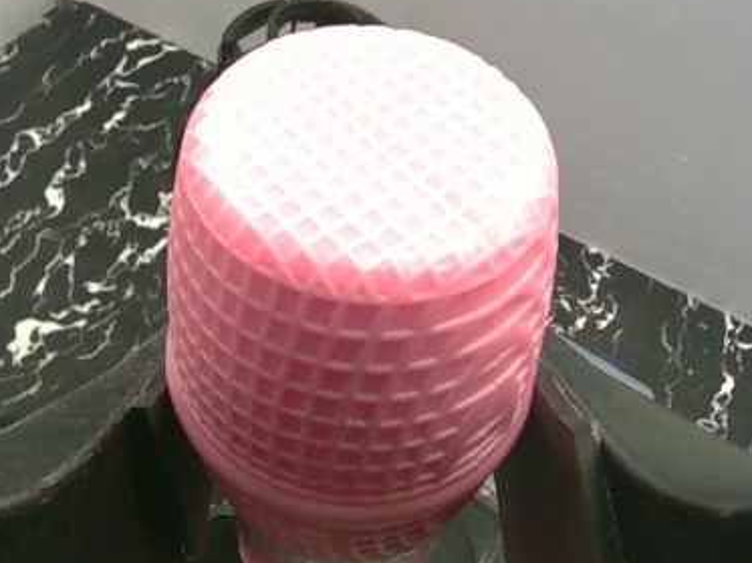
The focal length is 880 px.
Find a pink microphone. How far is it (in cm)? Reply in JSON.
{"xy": [361, 229], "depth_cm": 8.0}
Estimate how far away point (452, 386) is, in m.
0.089
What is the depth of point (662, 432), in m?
0.087
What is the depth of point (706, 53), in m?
0.638
